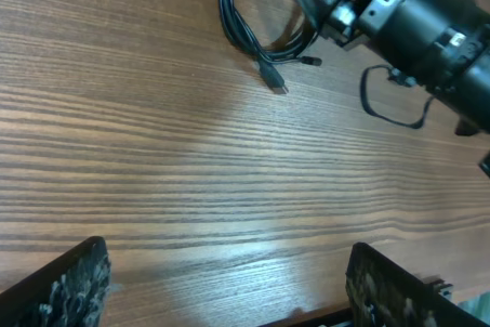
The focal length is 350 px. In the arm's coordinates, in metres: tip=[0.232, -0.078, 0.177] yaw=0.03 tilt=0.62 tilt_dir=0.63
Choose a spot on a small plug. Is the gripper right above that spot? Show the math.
Small plug: pixel (274, 81)
Where the gripper would land: (99, 148)
Error right in the image: about 0.158 m
Error up in the image: about 0.052 m
Image right, in the arm's axes = (cos(yaw), sin(yaw)) = (cos(0.03), sin(0.03)) = (1.000, 0.030)
Image up, in the arm's axes = (-sin(yaw), cos(yaw)) = (-0.030, 1.000)
Move = error right * image right + error up * image up = 0.158 * (1.000, 0.030) + 0.052 * (-0.030, 1.000) = (0.156, 0.057) m
Goal = tip + move = (0.232, -0.078) + (0.156, 0.057) = (0.388, -0.021) m
Length of the move = sqrt(0.156^2 + 0.057^2) = 0.166 m
Lined up (within 0.02 m)? 0.166 >= 0.02, so no
